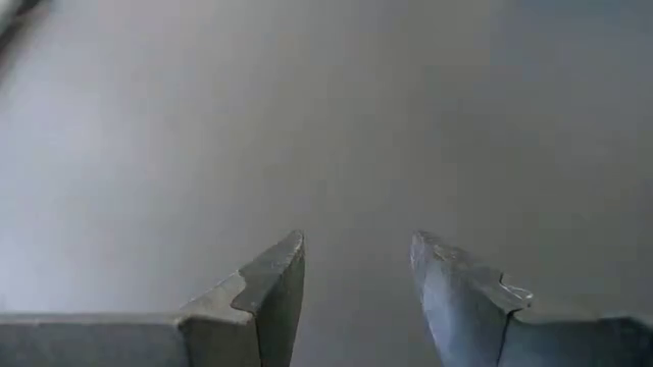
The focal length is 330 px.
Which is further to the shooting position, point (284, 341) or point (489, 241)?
point (489, 241)

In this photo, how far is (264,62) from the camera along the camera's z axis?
0.31 meters

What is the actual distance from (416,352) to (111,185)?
11.20 inches

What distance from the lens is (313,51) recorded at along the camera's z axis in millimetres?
304

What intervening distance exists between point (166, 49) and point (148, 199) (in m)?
0.16

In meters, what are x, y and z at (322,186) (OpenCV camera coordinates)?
(-0.005, -0.001, 0.264)

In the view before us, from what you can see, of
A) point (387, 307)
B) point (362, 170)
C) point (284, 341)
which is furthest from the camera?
point (362, 170)

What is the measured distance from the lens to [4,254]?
0.937 feet

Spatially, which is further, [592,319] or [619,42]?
[619,42]

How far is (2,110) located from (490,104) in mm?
469

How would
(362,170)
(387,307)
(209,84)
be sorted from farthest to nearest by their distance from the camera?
1. (209,84)
2. (362,170)
3. (387,307)

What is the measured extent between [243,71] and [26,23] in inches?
10.95

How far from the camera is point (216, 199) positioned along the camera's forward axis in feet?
0.90

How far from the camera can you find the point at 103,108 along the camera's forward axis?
0.32m

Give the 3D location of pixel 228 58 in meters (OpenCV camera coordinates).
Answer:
(-0.097, -0.123, 0.314)

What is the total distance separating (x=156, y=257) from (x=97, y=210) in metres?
0.07

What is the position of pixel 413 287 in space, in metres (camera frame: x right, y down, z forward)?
(0.059, 0.071, 0.232)

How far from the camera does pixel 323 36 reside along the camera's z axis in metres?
0.31

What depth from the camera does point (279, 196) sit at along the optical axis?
266mm

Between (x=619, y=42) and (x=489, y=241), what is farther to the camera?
(x=619, y=42)

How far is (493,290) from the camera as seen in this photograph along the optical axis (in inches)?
2.50

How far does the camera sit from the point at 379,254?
0.796 feet

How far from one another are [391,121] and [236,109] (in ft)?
0.45
